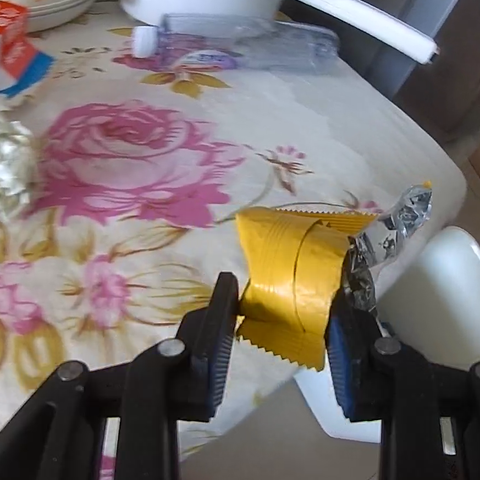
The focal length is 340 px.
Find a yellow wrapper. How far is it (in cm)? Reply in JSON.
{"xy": [293, 255], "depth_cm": 10.7}
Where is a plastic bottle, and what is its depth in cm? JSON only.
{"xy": [187, 42], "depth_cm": 28.3}
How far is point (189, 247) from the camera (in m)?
0.206
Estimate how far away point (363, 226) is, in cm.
12.9
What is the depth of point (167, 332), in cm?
16.8
